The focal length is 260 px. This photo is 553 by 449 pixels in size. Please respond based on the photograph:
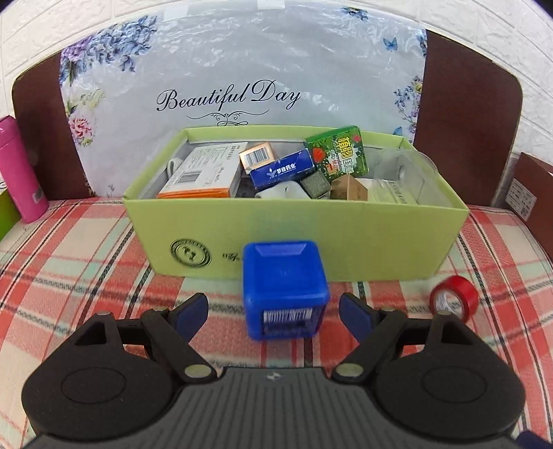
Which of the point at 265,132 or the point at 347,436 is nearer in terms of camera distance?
the point at 347,436

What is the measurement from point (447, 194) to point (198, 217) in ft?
0.702

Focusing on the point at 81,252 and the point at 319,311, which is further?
the point at 81,252

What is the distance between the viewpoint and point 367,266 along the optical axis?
0.211m

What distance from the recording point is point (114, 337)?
0.071m

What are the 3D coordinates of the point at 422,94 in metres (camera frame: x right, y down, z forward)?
(0.190, -0.177, 0.249)

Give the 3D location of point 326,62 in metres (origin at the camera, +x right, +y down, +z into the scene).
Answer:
(0.059, -0.191, 0.237)

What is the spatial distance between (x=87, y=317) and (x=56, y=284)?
7.6 centimetres

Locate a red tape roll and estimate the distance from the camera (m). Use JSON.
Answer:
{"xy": [455, 297], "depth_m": 0.172}

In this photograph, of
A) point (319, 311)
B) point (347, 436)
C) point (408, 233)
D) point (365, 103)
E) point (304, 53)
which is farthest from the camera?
point (365, 103)

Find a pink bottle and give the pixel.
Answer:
[21,173]

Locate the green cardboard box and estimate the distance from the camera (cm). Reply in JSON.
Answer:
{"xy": [380, 242], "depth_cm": 19.0}

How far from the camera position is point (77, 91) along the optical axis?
9.27 inches

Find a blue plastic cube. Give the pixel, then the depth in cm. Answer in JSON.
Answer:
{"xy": [283, 276], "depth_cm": 16.3}

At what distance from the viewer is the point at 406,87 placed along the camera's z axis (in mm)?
246

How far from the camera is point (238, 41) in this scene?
0.732ft

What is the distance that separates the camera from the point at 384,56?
0.738 ft

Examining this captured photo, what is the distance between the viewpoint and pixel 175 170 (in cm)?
24.1

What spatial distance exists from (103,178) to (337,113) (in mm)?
351

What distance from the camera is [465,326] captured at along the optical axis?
0.073m

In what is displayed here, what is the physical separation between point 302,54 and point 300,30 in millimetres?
30
